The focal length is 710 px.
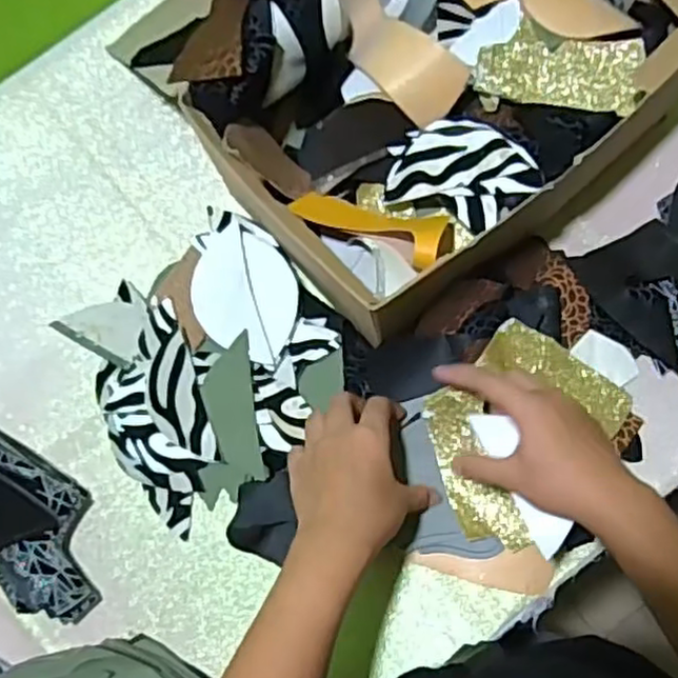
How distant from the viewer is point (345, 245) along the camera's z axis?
56.3 centimetres

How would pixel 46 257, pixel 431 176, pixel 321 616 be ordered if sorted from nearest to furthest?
pixel 321 616, pixel 431 176, pixel 46 257

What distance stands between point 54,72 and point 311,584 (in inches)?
19.57

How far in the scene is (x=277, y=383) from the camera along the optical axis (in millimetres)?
551

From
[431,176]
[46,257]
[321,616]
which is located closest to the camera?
[321,616]

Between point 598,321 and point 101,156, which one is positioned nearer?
point 598,321

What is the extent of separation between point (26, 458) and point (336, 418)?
0.756ft

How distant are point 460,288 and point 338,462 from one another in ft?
0.537

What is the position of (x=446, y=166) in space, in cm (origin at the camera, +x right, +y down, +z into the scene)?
(8.0, -11.8, 52.5)

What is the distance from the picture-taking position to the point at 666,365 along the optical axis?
20.69 inches

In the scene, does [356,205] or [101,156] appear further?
[101,156]

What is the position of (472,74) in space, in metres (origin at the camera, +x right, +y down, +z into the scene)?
(0.097, -0.180, 0.528)

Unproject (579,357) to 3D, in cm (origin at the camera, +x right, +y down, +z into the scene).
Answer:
(18.8, 1.4, 53.4)

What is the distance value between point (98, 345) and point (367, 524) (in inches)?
11.07

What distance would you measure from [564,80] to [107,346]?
0.392 meters

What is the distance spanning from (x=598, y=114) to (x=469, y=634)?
38.9cm

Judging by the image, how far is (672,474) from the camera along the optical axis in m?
0.498

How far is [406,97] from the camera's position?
20.67 inches

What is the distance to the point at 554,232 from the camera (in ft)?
1.867

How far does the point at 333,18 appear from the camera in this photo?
1.772 feet

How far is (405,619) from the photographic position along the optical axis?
0.501 metres

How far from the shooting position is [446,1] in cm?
55.5

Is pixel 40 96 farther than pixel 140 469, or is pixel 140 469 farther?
pixel 40 96
